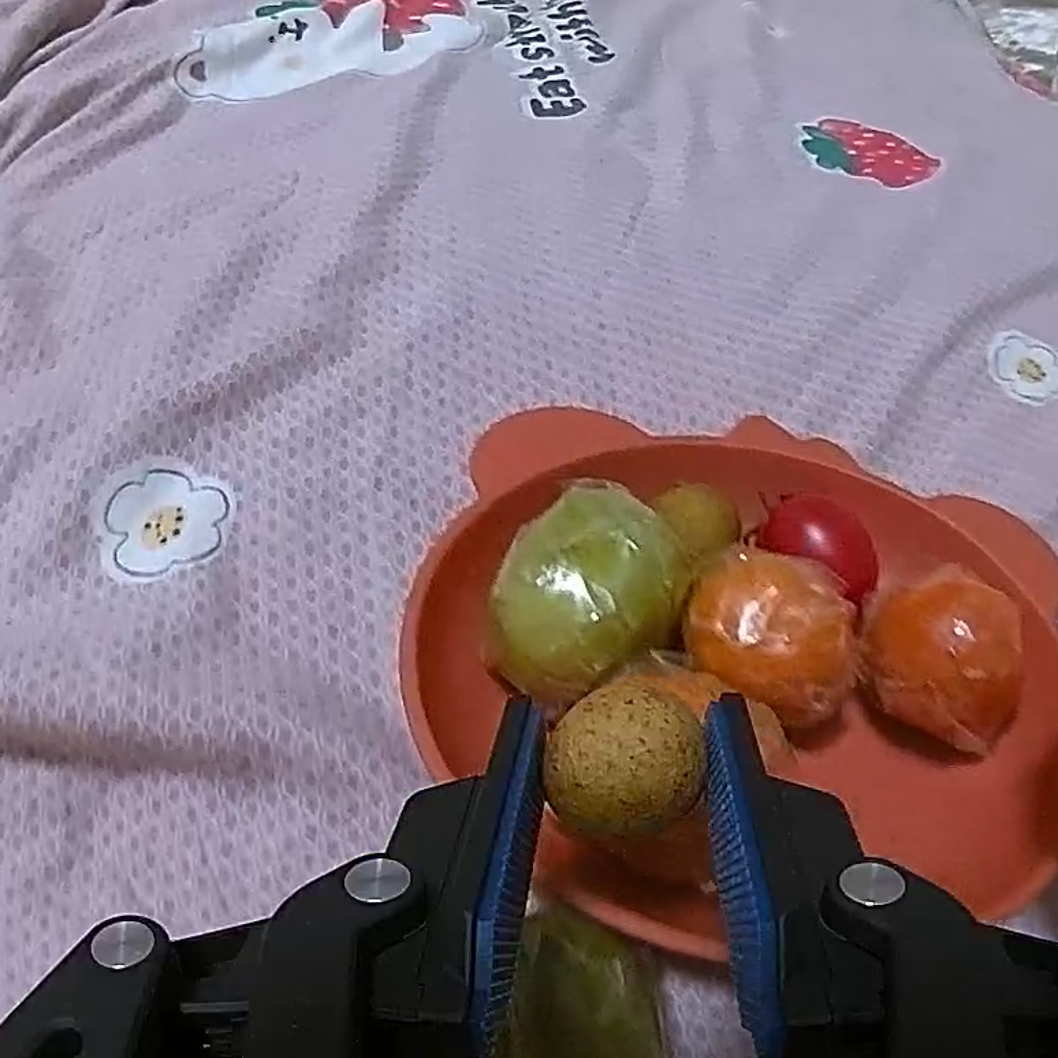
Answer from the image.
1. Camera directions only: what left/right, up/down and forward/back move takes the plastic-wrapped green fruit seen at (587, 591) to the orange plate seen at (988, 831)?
9.0 cm to the right, then 5.6 cm down, then 0.3 cm forward
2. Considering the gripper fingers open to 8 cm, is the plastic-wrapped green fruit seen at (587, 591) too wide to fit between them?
no
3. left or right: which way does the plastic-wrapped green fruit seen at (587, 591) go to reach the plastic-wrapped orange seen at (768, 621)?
right
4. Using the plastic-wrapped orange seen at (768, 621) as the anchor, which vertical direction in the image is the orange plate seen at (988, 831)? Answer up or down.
down
